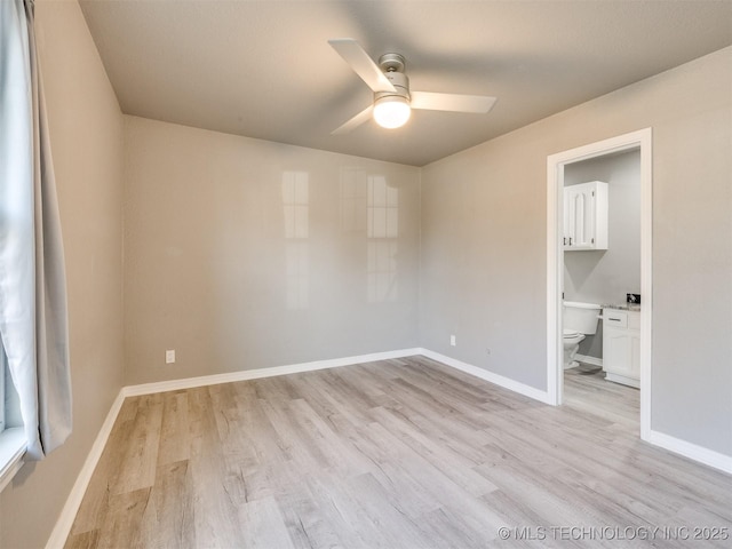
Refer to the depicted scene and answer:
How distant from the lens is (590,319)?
430 centimetres

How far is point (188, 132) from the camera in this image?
11.5 feet

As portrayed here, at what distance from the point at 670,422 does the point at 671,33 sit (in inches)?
95.4

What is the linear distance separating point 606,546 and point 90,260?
123 inches

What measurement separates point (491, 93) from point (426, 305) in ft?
9.08

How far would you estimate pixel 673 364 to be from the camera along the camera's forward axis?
7.81ft

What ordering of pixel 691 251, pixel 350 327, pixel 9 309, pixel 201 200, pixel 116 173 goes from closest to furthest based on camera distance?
pixel 9 309 < pixel 691 251 < pixel 116 173 < pixel 201 200 < pixel 350 327

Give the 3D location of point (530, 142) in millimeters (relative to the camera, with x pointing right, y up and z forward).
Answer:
(1550, 1248, 3324)

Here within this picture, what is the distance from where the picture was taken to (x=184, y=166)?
3.51 m

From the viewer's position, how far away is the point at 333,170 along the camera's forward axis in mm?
4273

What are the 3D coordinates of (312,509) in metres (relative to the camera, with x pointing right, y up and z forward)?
(-0.28, -1.22, 1.83)

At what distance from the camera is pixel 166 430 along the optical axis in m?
2.66

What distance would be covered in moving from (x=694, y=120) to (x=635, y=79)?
1.62 feet

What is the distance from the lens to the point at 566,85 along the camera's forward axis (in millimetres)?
2576

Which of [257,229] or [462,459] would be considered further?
[257,229]

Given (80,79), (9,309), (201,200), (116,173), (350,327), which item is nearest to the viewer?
(9,309)

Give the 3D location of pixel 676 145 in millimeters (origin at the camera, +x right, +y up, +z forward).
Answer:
(2076, 860, 2354)

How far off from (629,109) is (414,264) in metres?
2.83

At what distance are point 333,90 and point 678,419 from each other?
11.0 feet

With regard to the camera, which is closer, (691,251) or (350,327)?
(691,251)

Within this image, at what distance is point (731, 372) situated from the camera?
2.13m

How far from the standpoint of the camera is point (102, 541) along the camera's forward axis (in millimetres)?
1592

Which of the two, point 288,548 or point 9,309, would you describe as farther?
point 288,548
